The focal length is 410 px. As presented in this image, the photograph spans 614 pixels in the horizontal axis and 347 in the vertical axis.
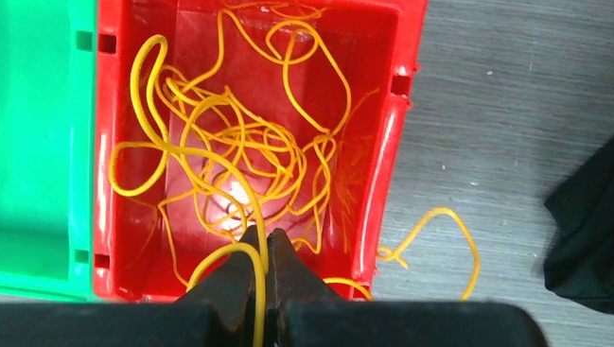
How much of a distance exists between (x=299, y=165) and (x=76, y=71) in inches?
4.67

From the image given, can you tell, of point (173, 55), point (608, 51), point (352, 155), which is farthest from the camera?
point (608, 51)

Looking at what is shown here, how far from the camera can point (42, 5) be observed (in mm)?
209

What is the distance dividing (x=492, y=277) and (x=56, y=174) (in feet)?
0.92

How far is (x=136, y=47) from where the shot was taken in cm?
15.9

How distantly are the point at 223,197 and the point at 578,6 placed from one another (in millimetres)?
219

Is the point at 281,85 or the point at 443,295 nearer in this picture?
the point at 281,85

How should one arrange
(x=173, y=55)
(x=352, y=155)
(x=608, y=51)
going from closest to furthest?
(x=352, y=155), (x=173, y=55), (x=608, y=51)

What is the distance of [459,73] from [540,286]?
151 millimetres

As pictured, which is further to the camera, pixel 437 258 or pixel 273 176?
pixel 437 258

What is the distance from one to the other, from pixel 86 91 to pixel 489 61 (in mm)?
207

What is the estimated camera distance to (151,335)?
31 mm

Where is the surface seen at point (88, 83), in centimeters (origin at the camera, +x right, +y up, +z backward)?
(-8.3, 3.4, -14.9)

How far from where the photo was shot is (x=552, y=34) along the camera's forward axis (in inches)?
9.31

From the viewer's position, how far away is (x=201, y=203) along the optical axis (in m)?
0.23

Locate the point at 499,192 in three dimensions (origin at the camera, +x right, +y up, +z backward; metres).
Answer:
(0.116, -0.012, -0.257)

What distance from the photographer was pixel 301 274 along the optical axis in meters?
0.10

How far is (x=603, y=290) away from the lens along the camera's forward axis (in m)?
0.24

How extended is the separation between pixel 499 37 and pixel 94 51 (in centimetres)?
20.6

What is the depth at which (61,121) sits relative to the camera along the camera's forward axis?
22.5 centimetres

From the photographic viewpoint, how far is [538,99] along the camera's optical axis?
245 mm

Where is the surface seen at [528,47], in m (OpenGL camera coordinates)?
(0.121, 0.069, -0.237)

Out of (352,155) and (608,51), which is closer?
(352,155)
